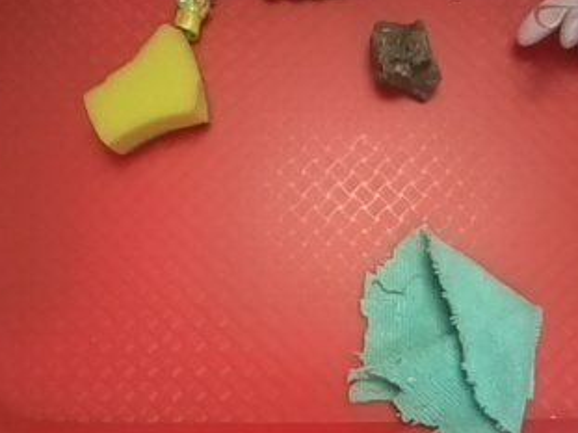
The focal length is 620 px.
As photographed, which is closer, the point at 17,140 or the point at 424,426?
the point at 424,426

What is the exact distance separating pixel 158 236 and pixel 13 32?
0.137 m

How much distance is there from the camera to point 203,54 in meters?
0.329

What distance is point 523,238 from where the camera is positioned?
293 millimetres

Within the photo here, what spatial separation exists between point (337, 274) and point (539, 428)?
0.399 ft

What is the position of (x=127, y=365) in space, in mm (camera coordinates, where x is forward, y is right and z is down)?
(298, -79, 71)

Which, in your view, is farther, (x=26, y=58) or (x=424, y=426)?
(x=26, y=58)

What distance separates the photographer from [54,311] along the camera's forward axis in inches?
12.09

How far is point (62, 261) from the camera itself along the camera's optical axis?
0.312 meters

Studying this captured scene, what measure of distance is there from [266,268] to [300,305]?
2.4 cm

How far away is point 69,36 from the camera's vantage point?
0.338 meters

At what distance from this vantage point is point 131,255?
0.309 m

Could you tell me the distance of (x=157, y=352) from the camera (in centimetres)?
29.8

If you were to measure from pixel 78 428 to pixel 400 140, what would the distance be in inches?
8.25

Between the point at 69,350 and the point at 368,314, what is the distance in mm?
146

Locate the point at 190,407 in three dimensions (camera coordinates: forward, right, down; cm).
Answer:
(29.1, -4.8, 9.1)

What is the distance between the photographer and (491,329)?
0.893ft

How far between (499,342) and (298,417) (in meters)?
0.101

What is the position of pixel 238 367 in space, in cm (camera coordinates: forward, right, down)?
(29.3, -2.5, 7.2)

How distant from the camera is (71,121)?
328 mm
